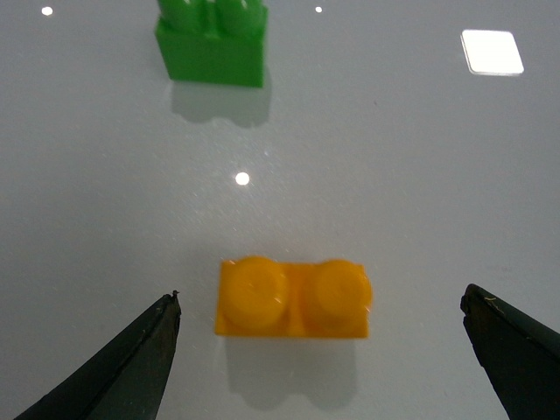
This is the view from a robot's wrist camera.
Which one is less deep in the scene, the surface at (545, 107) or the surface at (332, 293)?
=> The surface at (332, 293).
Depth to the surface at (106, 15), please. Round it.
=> The camera is 10 inches from the surface at (106, 15).
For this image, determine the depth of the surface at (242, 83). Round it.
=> Close to 9 inches.
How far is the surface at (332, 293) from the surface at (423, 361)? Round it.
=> 3 inches or so.
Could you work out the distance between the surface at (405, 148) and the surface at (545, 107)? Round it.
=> Just about 5 inches.
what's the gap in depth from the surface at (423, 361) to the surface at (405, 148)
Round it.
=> Roughly 2 inches farther from the camera.
